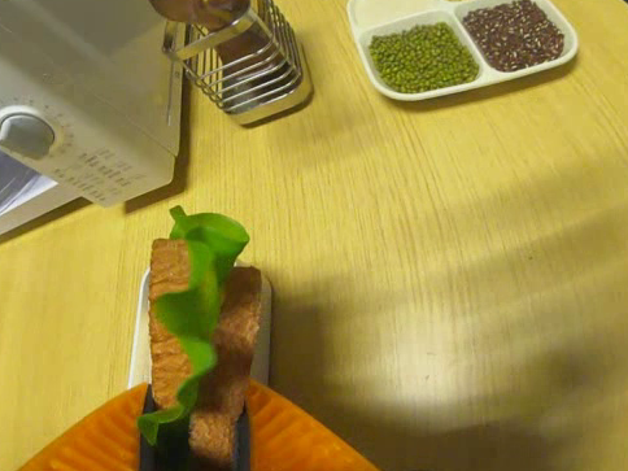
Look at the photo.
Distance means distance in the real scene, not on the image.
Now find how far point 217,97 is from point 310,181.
Around 102 millimeters.
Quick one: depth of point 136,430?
Its depth is about 98 millimeters.
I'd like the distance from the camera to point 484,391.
Its depth is about 184 millimeters.
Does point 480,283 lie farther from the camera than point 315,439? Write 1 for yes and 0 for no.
1
